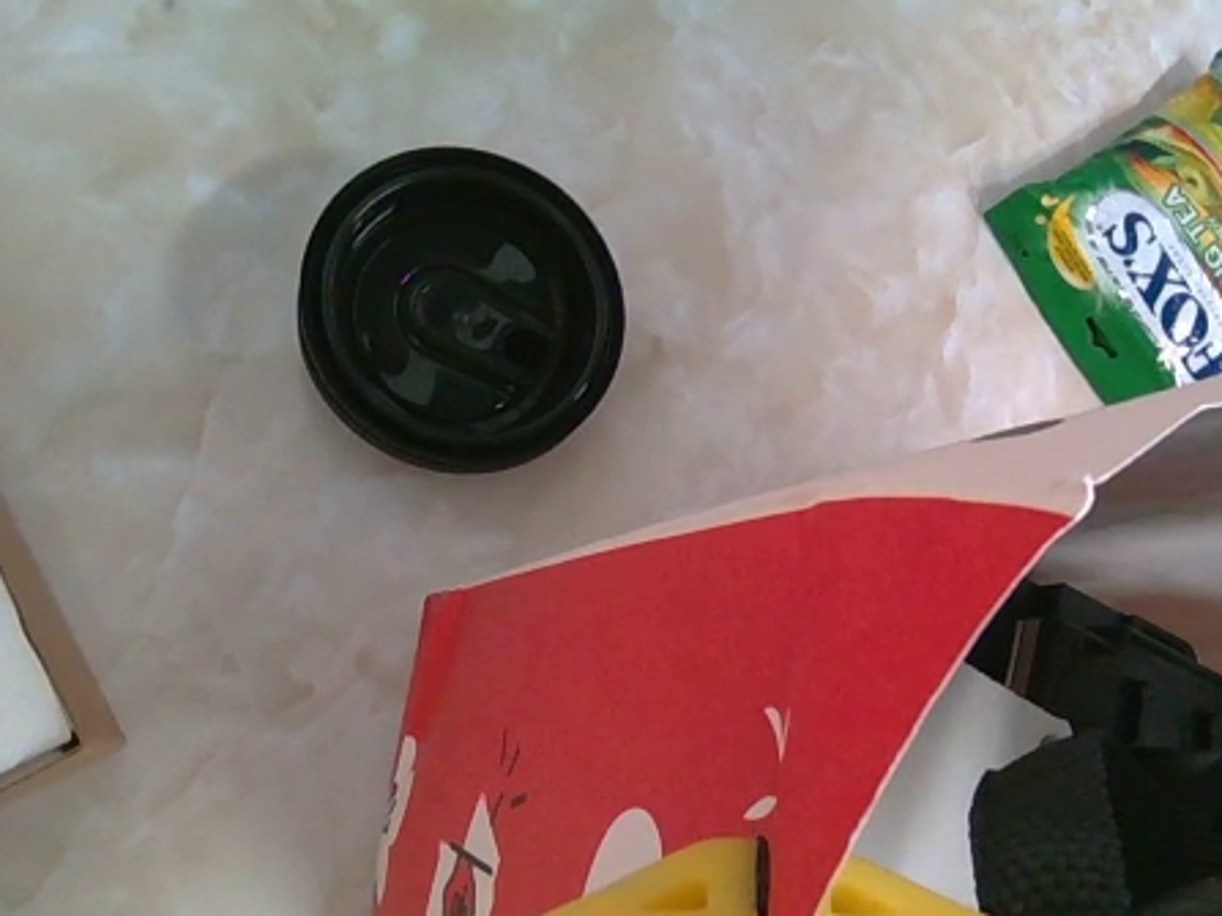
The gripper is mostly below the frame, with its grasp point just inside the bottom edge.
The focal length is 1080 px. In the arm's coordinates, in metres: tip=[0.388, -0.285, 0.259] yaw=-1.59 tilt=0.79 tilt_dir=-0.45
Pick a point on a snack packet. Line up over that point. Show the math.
Snack packet: at (1198, 252)
Spot straight below the gripper: (445, 817)
Error right in the image ≈ 0.263 m
Error up in the image ≈ 0.212 m
Image right, in the arm's axes = (cos(yaw), sin(yaw)) = (cos(-1.59), sin(-1.59)) = (-0.019, -1.000)
Image up, in the arm's axes = (-sin(yaw), cos(yaw)) = (1.000, -0.019)
Move = error right × image right + error up × image up = 0.263 × (-0.019, -1.000) + 0.212 × (1.000, -0.019) = (0.207, -0.267) m
New position = tip + move = (0.388, -0.285) + (0.207, -0.267) = (0.595, -0.552) m
Length of the move = √(0.207² + (-0.267)²) = 0.338 m
Lined up before moving (within 0.02 m)? 0.338 ≥ 0.02, so no
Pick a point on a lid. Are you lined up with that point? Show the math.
Lid: at (463, 302)
Spot straight below the gripper: (445, 817)
Error right in the image ≈ -0.009 m
Error up in the image ≈ 0.147 m
Image right, in the arm's axes = (cos(yaw), sin(yaw)) = (cos(-1.59), sin(-1.59)) = (-0.019, -1.000)
Image up, in the arm's axes = (-sin(yaw), cos(yaw)) = (1.000, -0.019)
Move = error right × image right + error up × image up = -0.009 × (-0.019, -1.000) + 0.147 × (1.000, -0.019) = (0.147, 0.006) m
New position = tip + move = (0.388, -0.285) + (0.147, 0.006) = (0.535, -0.279) m
Length of the move = √(0.147² + 0.006²) = 0.147 m
Lined up (within 0.02 m)? 0.147 ≥ 0.02, so no
